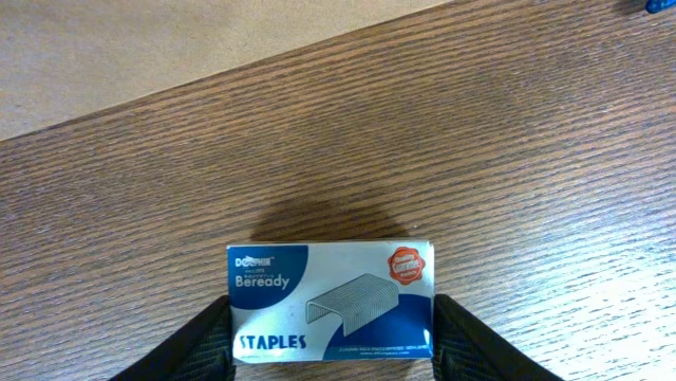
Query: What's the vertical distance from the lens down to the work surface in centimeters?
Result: 10.4
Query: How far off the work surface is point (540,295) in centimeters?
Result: 0.0
